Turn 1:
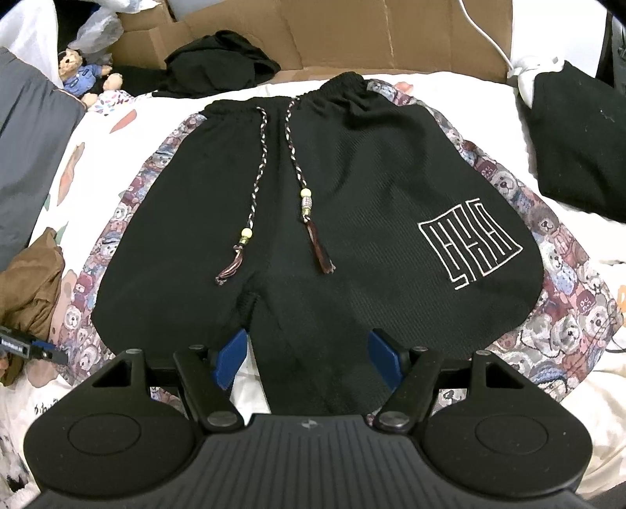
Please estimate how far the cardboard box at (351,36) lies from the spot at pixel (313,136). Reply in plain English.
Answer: I'd say 314 millimetres.
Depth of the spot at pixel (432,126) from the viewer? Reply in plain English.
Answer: Close to 298 millimetres.
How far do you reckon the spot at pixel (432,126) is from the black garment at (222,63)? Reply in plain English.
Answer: Around 482 millimetres.
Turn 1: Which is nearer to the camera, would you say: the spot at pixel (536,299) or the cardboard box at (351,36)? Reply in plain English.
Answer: The spot at pixel (536,299) sits closer.
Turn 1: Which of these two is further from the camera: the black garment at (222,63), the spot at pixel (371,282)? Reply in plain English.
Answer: The more distant is the black garment at (222,63).
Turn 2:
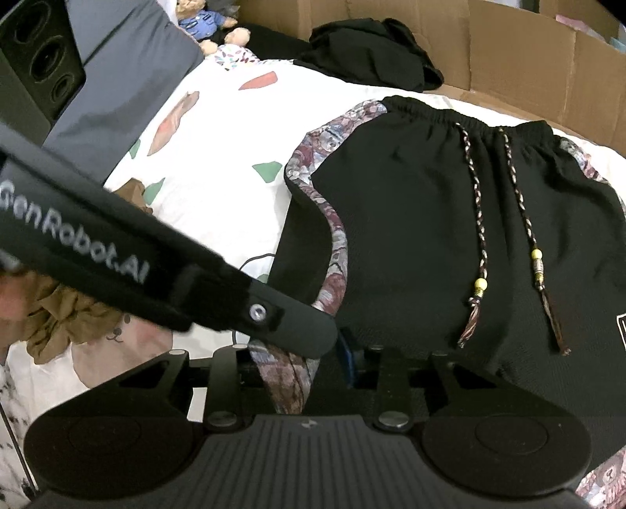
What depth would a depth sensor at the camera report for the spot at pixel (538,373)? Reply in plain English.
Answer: The camera is 167 millimetres from the spot at pixel (538,373).
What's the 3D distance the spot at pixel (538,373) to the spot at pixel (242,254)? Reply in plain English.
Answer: 310 millimetres or so.
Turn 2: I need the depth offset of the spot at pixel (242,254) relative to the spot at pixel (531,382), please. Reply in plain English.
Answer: Depth difference is 147 millimetres.
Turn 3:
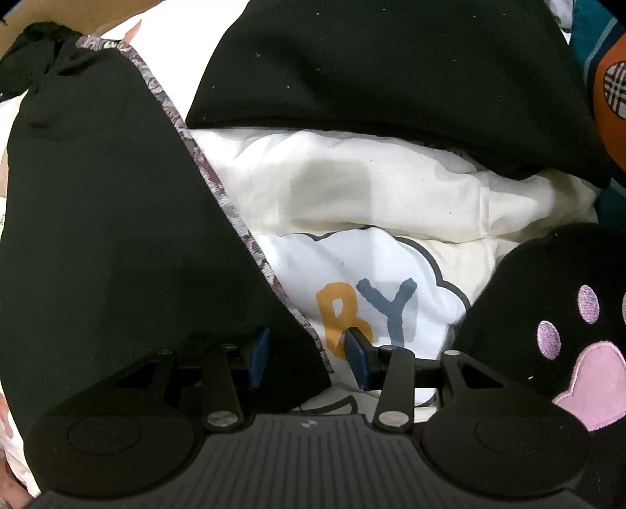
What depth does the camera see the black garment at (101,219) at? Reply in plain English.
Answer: It's about 173 millimetres away.
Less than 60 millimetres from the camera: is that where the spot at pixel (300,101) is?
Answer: No
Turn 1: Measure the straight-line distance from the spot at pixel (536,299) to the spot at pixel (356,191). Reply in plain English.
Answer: 207 millimetres or so.
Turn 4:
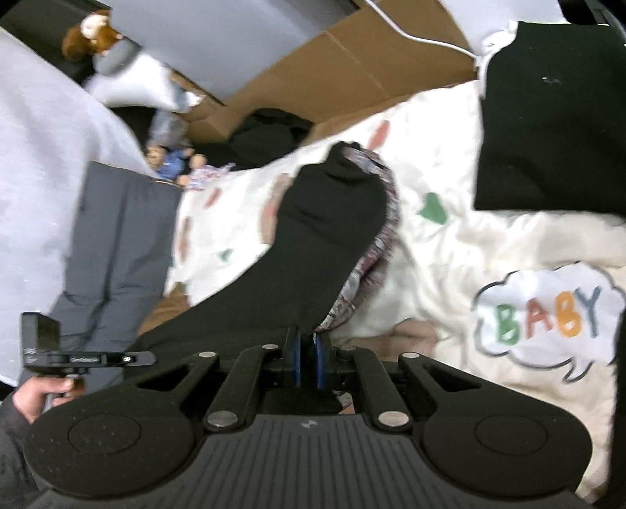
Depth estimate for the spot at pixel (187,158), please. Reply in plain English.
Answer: Looks like 1070 millimetres.
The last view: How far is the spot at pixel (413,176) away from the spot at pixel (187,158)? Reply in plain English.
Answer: Just about 989 millimetres.
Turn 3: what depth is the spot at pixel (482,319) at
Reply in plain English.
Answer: Its depth is about 135 millimetres.
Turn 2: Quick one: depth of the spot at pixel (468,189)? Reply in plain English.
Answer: I'd say 279 millimetres.
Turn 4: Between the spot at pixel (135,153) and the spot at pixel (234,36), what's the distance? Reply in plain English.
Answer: The distance is about 632 millimetres.
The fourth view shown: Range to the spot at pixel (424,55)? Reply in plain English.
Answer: I'd say 400 millimetres.
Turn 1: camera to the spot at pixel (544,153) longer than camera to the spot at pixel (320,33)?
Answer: No
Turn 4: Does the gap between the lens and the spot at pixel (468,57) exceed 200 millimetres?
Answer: Yes
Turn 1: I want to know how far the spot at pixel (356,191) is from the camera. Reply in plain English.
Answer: The depth is 293 millimetres.
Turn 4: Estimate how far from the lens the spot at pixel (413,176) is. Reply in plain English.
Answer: It's 401 millimetres away.
